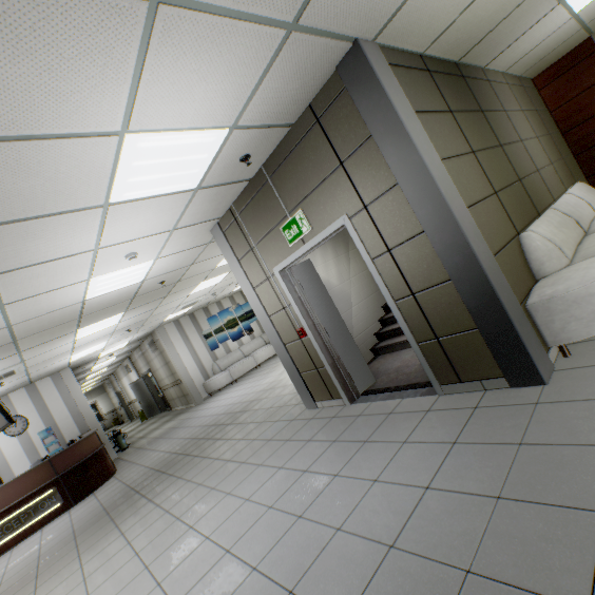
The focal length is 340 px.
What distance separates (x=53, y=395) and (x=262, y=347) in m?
7.26

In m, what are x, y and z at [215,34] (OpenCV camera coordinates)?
(-0.51, -1.63, 2.10)

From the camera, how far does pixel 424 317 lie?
3.38 meters

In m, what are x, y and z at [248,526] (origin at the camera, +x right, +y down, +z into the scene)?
(-0.45, 2.11, 3.08)

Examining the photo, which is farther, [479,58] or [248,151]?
[479,58]

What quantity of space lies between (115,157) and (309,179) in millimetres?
1908

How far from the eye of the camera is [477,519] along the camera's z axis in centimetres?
193

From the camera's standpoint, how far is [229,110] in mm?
2862

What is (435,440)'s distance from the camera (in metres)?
2.86

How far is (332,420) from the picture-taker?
446 cm

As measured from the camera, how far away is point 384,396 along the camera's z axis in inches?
170

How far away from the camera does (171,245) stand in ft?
17.1

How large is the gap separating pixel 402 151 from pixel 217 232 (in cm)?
326

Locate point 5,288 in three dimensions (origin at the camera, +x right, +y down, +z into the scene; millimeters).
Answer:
(-3265, -99, 3801)

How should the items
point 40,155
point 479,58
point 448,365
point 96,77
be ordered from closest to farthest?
point 96,77 → point 40,155 → point 448,365 → point 479,58

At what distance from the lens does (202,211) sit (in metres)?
4.58

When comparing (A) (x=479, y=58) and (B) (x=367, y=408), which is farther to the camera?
(A) (x=479, y=58)

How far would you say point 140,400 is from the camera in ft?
57.1

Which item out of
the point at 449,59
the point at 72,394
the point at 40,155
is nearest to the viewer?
the point at 40,155

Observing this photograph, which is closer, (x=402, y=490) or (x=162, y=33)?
(x=162, y=33)

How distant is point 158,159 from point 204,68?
982 mm

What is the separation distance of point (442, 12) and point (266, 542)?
16.0ft

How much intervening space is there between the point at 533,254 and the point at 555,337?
36.2 inches
